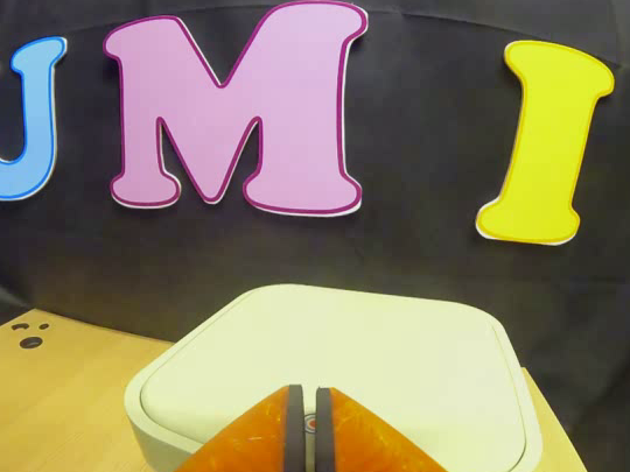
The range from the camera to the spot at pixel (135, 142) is 17.6 in.
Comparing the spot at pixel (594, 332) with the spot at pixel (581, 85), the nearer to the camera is the spot at pixel (581, 85).
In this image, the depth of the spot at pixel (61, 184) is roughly 19.2 in.
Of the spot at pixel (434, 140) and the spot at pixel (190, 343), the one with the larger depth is the spot at pixel (434, 140).
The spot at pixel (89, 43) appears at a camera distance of 15.4 in.
